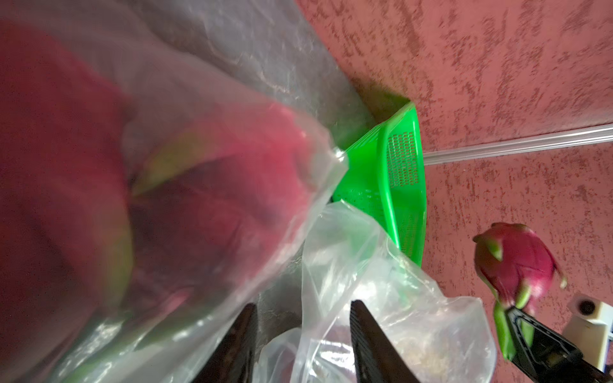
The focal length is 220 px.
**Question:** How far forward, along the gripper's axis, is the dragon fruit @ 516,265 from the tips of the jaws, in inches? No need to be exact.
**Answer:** Around 7 in

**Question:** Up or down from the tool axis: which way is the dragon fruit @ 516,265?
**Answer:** Down

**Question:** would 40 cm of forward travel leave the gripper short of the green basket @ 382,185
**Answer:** No

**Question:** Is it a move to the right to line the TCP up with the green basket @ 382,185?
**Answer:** Yes

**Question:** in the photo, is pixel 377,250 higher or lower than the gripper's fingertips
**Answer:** Higher

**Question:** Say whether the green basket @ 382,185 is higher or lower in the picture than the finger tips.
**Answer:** Higher

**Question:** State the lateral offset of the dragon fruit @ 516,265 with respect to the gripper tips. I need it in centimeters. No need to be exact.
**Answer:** Right 31 cm

